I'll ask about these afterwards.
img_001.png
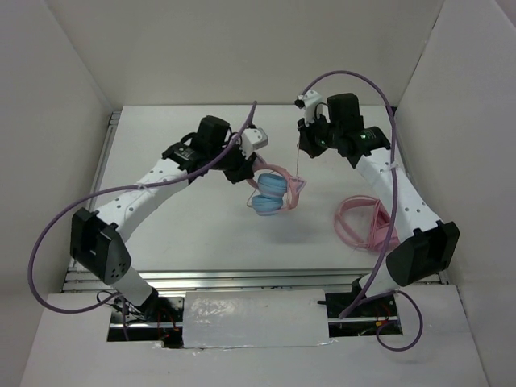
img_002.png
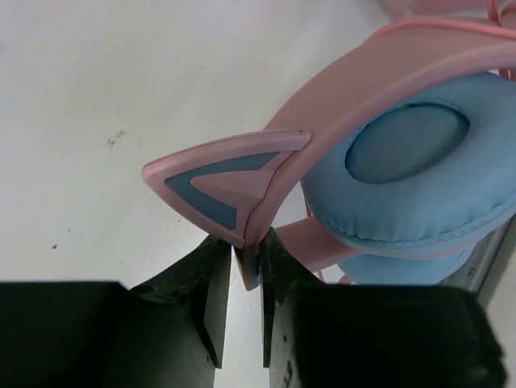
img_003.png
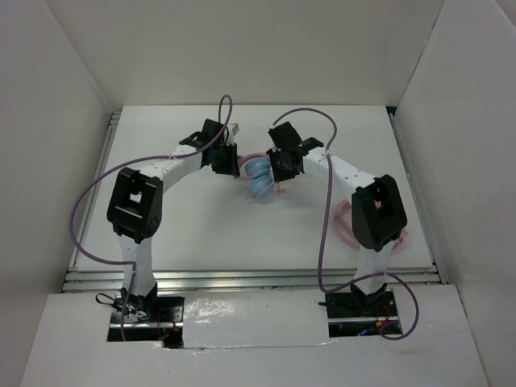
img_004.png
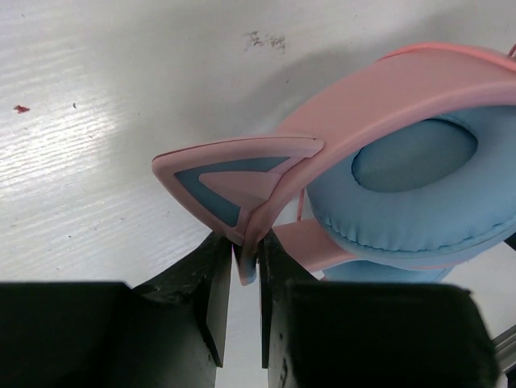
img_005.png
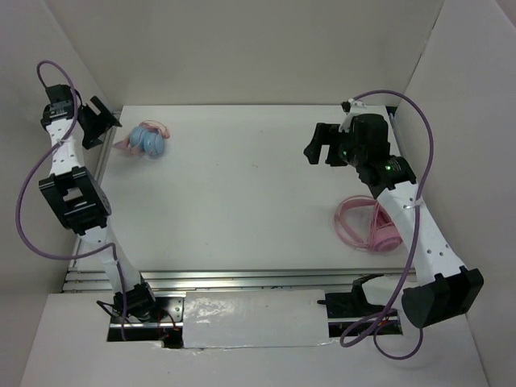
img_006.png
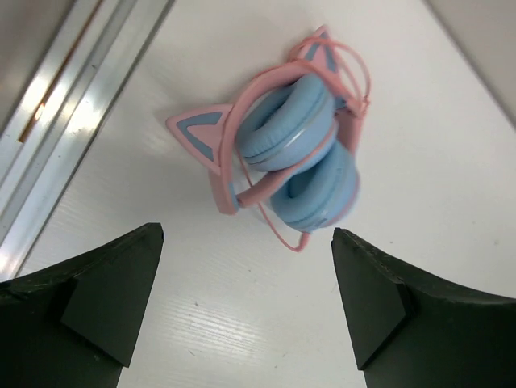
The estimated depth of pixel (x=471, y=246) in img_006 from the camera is 486 mm.
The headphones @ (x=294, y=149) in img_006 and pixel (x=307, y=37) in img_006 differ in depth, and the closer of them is the headphones @ (x=294, y=149) in img_006.
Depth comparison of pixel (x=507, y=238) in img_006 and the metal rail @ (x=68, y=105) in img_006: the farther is pixel (x=507, y=238) in img_006.
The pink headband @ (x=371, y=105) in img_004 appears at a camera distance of 101 mm.
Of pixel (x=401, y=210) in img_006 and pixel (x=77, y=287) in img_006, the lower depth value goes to pixel (x=77, y=287) in img_006.
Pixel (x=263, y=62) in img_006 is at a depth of 288 mm.
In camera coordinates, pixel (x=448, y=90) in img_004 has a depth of 98 mm.
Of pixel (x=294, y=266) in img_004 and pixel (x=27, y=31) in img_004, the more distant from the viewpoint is pixel (x=27, y=31) in img_004.
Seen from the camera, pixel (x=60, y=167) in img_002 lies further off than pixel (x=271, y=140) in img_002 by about 245 mm.
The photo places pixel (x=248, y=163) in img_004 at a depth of 102 mm.
